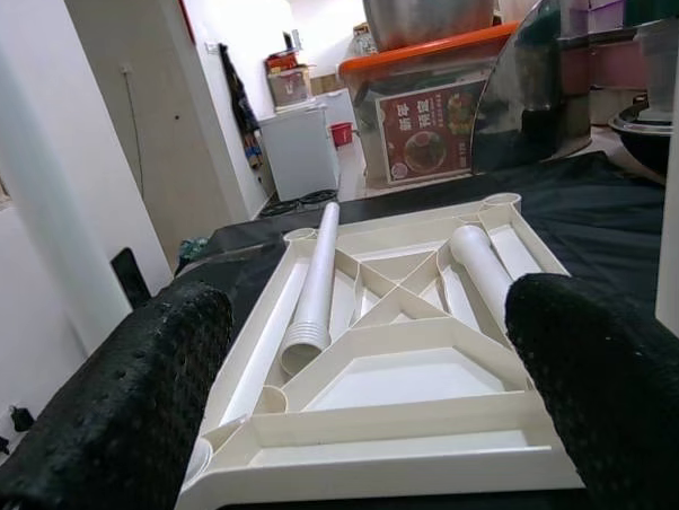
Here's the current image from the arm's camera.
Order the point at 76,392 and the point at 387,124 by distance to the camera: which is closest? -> Looks like the point at 76,392.
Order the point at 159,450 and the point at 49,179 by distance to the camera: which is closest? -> Looks like the point at 159,450.
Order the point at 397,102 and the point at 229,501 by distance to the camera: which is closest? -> Looks like the point at 229,501.
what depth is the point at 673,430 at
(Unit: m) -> It's 0.059 metres away.
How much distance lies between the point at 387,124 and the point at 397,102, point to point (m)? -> 0.052 metres or so.
